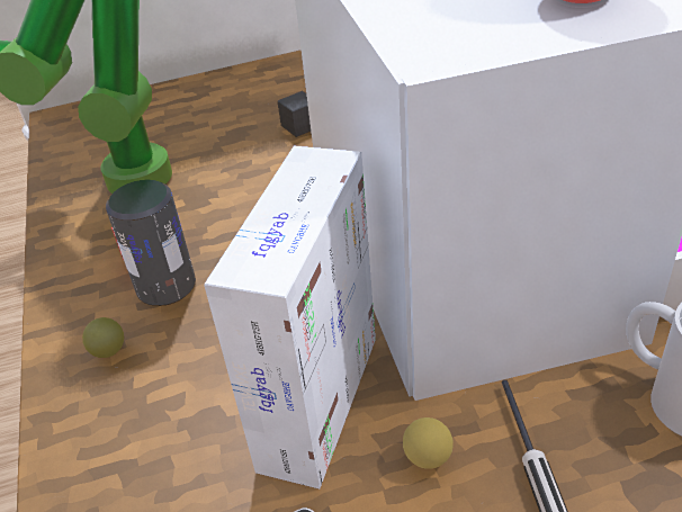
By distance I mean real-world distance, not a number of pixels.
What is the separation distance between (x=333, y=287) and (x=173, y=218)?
0.801ft

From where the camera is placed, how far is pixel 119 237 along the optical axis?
713 mm

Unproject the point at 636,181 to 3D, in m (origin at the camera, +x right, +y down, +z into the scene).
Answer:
(0.216, -0.054, 0.548)

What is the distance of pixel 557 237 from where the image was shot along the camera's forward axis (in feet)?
1.853

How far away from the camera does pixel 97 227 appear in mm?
887

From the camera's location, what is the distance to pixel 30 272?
0.829 metres

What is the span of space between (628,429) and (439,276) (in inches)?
8.24

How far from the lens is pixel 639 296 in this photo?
0.631 metres

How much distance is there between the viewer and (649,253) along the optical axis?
1.970 feet

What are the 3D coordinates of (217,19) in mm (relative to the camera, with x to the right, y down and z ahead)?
(-195, -374, 1152)

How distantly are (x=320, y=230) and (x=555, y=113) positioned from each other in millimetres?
174

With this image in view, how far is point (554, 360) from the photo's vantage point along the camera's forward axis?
658 millimetres

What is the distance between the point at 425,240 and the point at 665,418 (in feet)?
0.841

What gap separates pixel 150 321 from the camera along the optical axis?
2.465 feet

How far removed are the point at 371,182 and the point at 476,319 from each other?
0.140 meters

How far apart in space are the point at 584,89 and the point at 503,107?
2.18 inches

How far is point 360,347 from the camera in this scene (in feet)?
2.142

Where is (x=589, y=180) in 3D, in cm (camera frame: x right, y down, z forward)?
(17.8, -5.4, 53.7)
